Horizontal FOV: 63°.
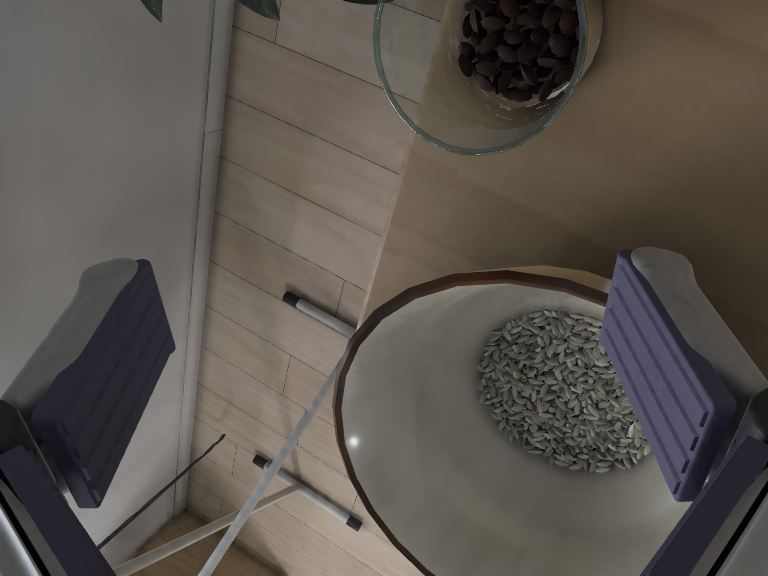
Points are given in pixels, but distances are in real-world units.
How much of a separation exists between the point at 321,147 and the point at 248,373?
73.7cm

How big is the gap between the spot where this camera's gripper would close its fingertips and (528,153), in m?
0.152

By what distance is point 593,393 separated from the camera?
0.895ft

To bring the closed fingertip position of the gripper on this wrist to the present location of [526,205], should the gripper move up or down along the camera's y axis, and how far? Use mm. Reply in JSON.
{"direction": "up", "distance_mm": 38}

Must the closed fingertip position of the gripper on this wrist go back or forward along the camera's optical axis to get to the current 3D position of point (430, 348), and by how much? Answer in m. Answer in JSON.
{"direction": "forward", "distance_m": 0.149}

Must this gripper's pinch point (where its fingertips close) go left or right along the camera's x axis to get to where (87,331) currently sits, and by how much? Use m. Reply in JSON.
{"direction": "left", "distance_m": 0.052}

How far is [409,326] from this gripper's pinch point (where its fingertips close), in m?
0.123

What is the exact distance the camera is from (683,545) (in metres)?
0.074

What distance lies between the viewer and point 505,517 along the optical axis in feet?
0.976

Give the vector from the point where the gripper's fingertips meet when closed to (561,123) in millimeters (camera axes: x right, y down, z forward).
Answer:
(72, -69, 115)

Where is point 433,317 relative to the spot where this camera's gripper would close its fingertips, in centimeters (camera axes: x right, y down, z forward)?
(2.1, 1.0, 13.0)

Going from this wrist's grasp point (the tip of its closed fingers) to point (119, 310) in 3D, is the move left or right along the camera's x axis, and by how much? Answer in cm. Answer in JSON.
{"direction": "left", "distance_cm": 4.9}

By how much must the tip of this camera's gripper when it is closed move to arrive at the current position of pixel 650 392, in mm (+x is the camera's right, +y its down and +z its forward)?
(48, 17, -23)

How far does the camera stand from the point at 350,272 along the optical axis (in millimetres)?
1439

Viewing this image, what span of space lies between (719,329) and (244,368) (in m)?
1.734

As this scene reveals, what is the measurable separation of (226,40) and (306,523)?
1.400 m

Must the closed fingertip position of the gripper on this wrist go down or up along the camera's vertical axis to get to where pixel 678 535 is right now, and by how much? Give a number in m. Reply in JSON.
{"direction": "down", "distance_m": 0.028}

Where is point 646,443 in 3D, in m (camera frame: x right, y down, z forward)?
(0.113, 0.067, 0.269)

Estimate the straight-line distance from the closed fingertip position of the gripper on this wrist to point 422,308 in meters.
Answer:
0.110

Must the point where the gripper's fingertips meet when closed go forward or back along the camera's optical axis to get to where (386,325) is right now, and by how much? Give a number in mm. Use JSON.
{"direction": "forward", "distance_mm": 105}
